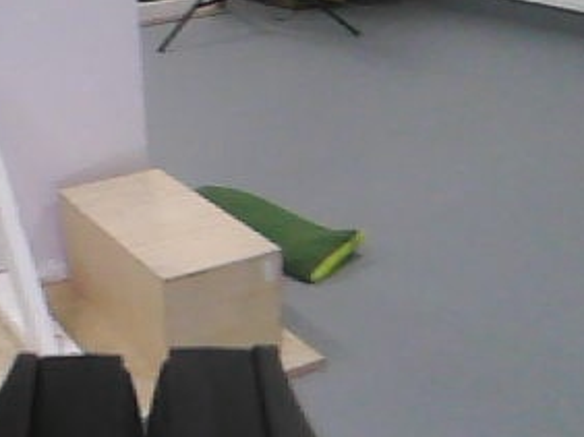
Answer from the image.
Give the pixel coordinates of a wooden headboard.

No wooden headboard in view, so I can't say.

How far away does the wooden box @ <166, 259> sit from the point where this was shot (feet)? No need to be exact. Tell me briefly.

It's roughly 6 feet from the lens.

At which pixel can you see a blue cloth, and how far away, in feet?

I'd need a view that shows the blue cloth, and this one doesn't.

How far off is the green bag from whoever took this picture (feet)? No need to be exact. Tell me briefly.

It's about 8 feet away.

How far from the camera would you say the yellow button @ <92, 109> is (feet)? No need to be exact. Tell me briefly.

The camera can't see the yellow button from here.

